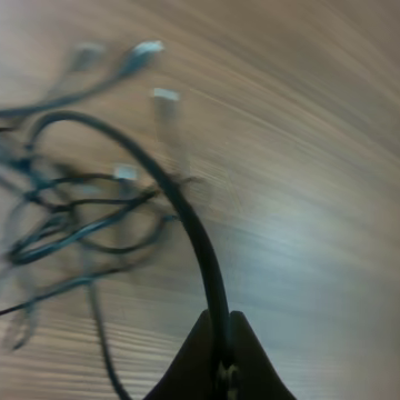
**What depth would a depth sensor at the camera report for the point at (46, 256)?**
12.0 inches

**Find the distance between the point at (188, 177) and the camera.**
13.3 inches

**What is the true 3D distance from the point at (215, 340) to the point at (75, 261)?**
10.3 inches

**From the viewpoint of this shot, is the point at (315, 184) under 7 inches away?**
no

**I'd like the distance from the camera to the point at (324, 178).**
15.8 inches

**I want the one farther from the camera, the point at (351, 349) or the point at (75, 261).**
the point at (351, 349)

**how far away is the point at (215, 340) from the camera in this shot**
3.0 inches

**distance from the point at (46, 256) to the point at (315, 184)?**
11.1 inches

